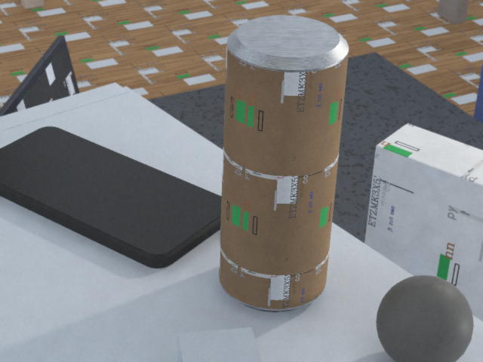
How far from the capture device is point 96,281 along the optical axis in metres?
0.537

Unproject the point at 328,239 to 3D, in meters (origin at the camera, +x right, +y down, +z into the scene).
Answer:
(0.041, 0.028, 0.516)

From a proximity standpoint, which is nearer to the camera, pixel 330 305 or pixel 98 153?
pixel 330 305

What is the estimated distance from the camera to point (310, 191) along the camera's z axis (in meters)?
0.486

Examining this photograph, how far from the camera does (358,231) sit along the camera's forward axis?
1331 mm

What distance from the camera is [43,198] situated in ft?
1.918

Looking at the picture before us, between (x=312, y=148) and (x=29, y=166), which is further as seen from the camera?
(x=29, y=166)

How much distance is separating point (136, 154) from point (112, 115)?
0.052 m

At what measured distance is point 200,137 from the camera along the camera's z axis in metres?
0.666

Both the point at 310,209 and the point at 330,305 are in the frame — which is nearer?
the point at 310,209

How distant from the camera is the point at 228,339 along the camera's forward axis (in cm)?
45.9

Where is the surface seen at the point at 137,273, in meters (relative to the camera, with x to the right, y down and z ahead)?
(-0.052, 0.046, 0.544)

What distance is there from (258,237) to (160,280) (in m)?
0.069

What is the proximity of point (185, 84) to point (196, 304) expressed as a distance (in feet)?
8.652

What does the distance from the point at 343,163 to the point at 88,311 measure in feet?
3.219

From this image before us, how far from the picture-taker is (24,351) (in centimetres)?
49.0

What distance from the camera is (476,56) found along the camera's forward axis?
338.0 cm
